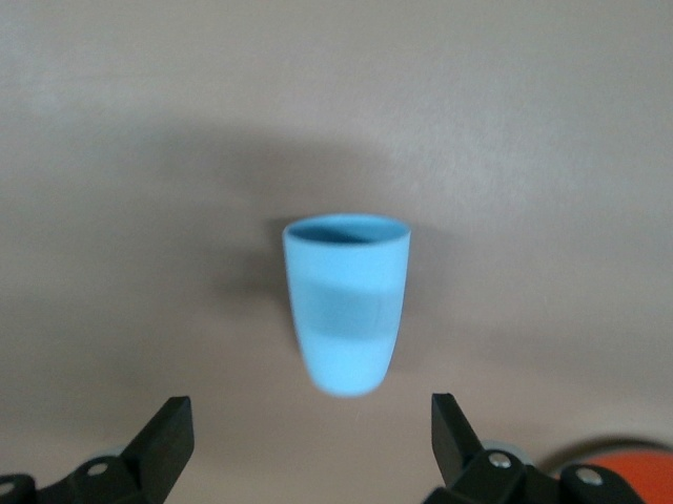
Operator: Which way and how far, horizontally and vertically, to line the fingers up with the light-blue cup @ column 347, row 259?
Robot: 1.6cm right, then 4.9cm up
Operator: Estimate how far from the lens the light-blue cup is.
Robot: Roughly 22.7cm
